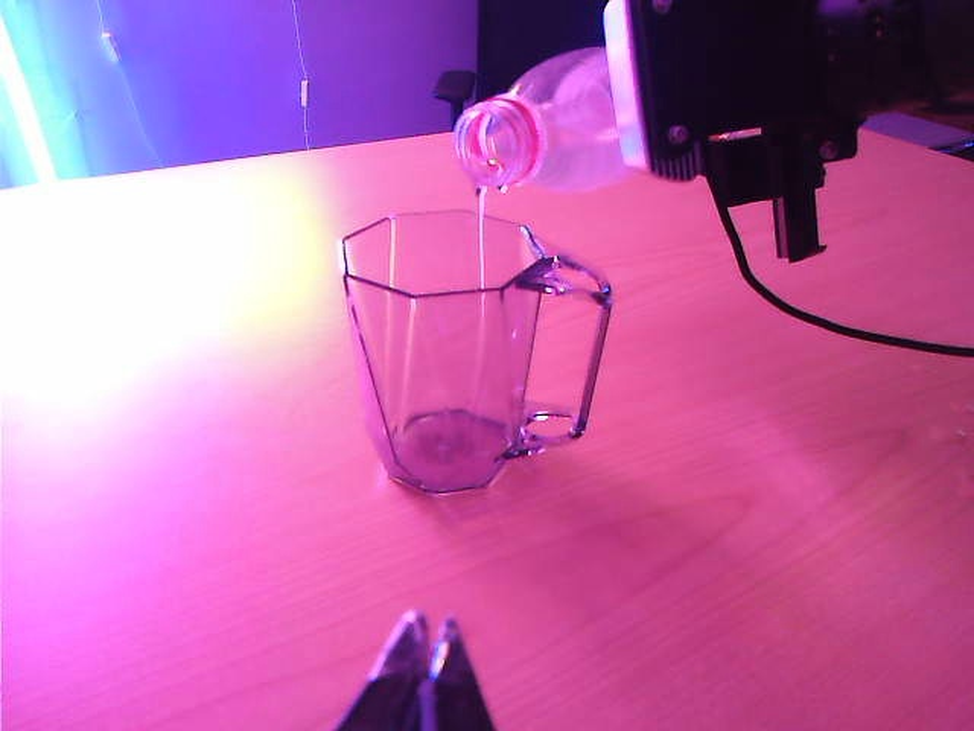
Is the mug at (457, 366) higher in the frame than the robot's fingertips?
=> Yes.
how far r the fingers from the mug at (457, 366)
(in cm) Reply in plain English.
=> Roughly 17.4 cm.
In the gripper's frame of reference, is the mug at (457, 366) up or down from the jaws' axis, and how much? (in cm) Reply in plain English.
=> The gripper should go 4.8 cm down.
